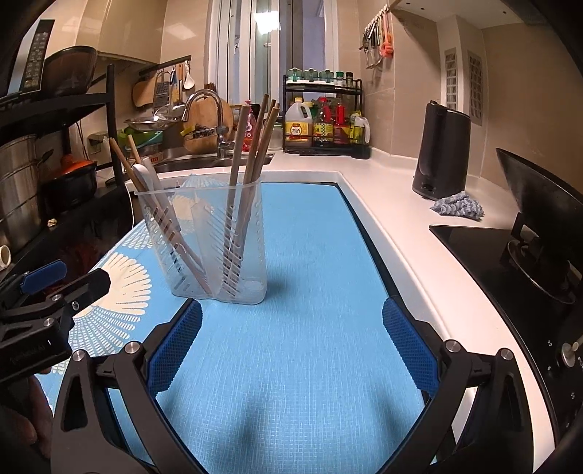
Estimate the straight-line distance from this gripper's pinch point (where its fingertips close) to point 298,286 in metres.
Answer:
0.176

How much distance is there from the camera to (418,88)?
1.987 feet

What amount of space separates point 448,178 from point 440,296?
1.267 ft

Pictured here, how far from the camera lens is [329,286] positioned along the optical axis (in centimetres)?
30.2

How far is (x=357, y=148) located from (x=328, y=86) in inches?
14.34

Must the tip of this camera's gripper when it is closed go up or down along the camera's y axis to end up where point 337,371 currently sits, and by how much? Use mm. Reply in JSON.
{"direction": "down", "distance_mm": 95}

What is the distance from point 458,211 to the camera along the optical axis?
0.399 metres

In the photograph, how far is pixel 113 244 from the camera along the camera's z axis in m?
0.743

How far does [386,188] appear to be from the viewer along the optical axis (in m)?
0.541

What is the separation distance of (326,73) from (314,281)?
3.477 ft

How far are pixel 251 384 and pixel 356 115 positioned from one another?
115.5cm

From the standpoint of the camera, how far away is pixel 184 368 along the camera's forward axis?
0.603ft

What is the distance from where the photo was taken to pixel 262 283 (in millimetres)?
265

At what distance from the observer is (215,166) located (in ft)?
3.318

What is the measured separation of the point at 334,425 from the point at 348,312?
0.467ft

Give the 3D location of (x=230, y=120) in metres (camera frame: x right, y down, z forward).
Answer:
(-0.329, -0.638, 1.060)

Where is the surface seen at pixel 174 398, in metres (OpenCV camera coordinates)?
(-0.112, 0.153, 0.151)

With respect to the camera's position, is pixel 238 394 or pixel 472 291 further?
pixel 472 291

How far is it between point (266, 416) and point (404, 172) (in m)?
0.847

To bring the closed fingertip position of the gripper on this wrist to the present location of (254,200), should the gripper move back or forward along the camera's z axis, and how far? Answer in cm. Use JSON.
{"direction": "forward", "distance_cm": 8.7}

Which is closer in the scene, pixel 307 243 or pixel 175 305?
pixel 175 305

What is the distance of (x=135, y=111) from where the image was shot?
3.352ft

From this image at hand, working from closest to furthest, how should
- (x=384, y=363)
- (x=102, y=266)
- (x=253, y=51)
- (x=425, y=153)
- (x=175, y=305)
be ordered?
(x=384, y=363), (x=175, y=305), (x=102, y=266), (x=425, y=153), (x=253, y=51)

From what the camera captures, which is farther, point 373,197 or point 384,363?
point 373,197

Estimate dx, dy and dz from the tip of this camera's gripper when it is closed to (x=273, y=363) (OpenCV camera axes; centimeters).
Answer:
(-1.9, 8.9, 7.1)

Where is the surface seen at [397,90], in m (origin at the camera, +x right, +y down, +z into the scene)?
(0.393, -0.546, 0.622)

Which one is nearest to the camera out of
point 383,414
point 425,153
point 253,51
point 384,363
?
point 383,414
